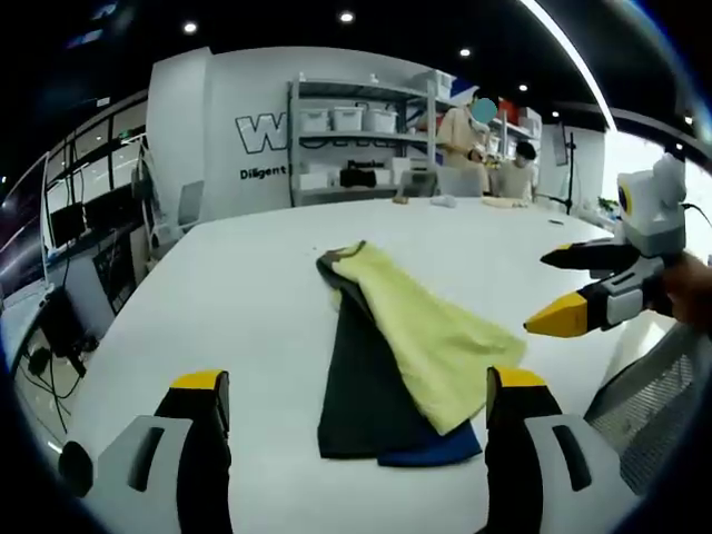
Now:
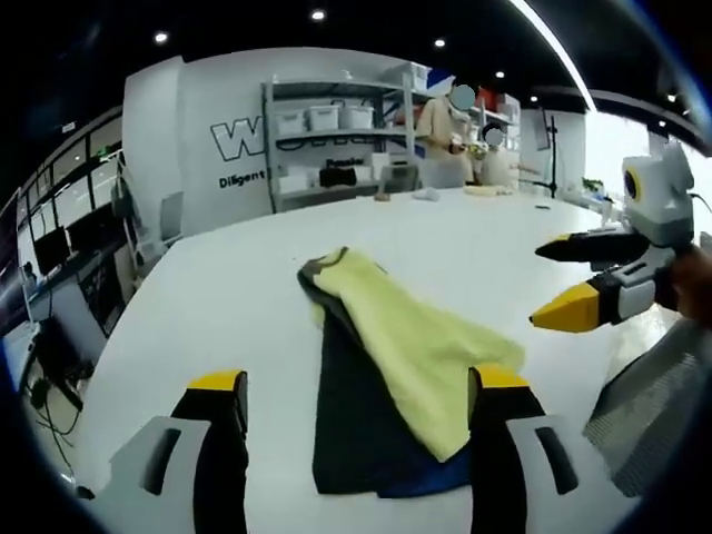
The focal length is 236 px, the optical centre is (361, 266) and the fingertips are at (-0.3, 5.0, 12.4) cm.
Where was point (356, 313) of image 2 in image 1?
[372, 299]
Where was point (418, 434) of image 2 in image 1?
[422, 408]
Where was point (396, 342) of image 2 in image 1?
[408, 327]
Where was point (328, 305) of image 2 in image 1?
[346, 289]
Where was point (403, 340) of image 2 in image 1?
[415, 327]
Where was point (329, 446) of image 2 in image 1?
[336, 413]
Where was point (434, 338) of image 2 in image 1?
[444, 328]
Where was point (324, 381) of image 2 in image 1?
[336, 355]
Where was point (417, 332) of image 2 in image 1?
[429, 321]
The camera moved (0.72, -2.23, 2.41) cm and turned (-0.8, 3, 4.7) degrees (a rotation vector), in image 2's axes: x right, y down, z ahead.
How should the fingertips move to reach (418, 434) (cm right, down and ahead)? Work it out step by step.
Same point in image 1: (422, 408)
Lens distortion: too large to triangulate
Estimated depth ~ 15.9 cm
Right of the camera ~ 4.9 cm
Down from the camera ~ 14.3 cm
From the fingertips = (right, down, depth) - fingertips = (4.9, 14.3, 15.9) - (-0.3, 5.0, 12.4) = (5.2, 9.3, 3.5) cm
Would closing now pinch that exact spot? no
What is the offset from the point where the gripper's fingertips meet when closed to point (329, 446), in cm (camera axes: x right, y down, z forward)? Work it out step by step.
Same point in image 1: (336, 413)
Lens distortion: too large to triangulate
Estimated depth ~ 15.9 cm
Right of the camera ~ -2.7 cm
Down from the camera ~ 15.6 cm
From the fingertips = (right, down, depth) - fingertips = (-2.7, 15.6, 15.9) - (-0.3, 5.0, 12.4) = (-2.4, 10.6, 3.5) cm
Would closing now pinch that exact spot? no
